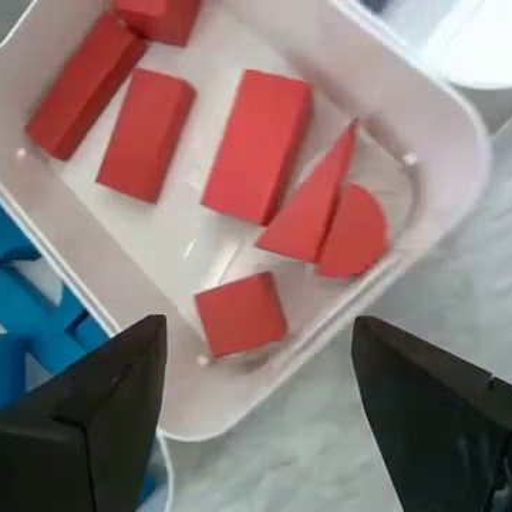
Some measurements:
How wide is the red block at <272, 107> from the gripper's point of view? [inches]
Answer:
Around 1.2 inches, I'd say.
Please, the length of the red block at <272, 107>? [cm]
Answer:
It's 6.0 centimetres long.
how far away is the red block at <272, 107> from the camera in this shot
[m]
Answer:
0.189 metres.
